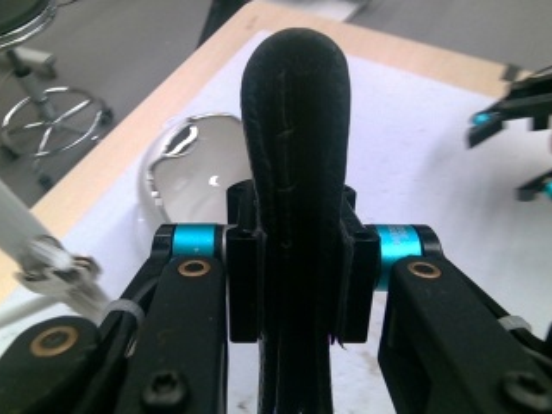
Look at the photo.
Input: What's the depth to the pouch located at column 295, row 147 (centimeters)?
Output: 7.7 centimeters
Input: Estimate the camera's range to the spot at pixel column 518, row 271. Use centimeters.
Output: 38.2 centimeters
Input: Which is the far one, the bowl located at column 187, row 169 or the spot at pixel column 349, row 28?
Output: the spot at pixel column 349, row 28
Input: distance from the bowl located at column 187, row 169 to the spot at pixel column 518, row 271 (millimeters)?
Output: 340 millimeters
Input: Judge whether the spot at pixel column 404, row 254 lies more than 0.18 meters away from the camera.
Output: no
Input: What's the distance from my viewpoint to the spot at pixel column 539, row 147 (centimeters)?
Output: 47.9 centimeters
